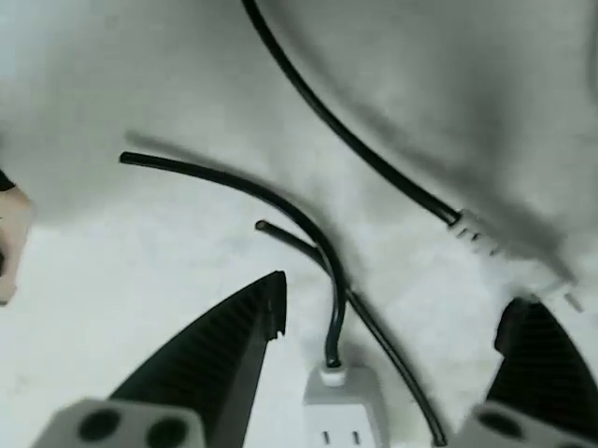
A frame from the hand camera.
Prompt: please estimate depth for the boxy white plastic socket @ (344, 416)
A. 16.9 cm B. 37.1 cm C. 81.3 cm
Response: A

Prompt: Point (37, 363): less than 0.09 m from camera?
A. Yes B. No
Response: B

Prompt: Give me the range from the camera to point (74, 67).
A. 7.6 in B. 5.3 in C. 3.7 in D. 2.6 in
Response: B

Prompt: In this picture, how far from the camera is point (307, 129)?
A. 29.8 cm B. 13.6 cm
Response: B

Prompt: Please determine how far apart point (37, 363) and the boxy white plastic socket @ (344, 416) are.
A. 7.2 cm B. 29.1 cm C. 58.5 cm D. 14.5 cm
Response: D

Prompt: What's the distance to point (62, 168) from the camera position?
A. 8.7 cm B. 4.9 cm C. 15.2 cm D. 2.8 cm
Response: C

